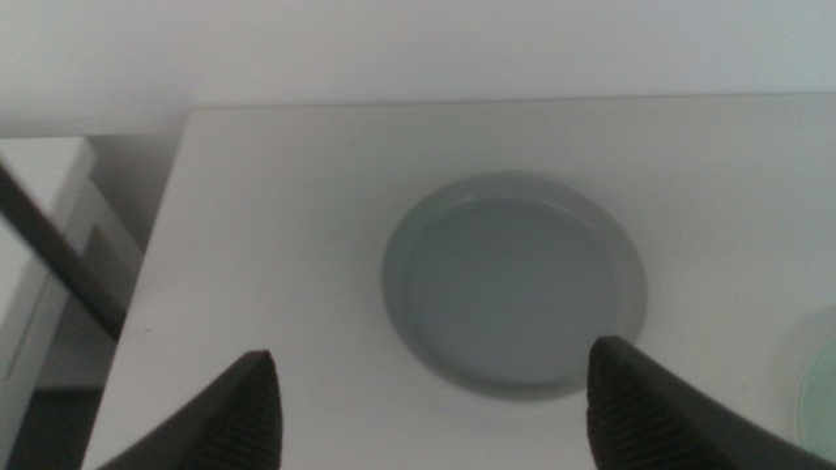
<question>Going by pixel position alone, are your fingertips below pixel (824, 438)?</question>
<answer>no</answer>
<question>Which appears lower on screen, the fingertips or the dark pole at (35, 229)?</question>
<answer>the fingertips</answer>
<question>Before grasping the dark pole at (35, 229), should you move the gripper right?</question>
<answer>no</answer>
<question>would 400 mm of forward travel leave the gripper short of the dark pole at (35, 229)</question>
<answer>no</answer>
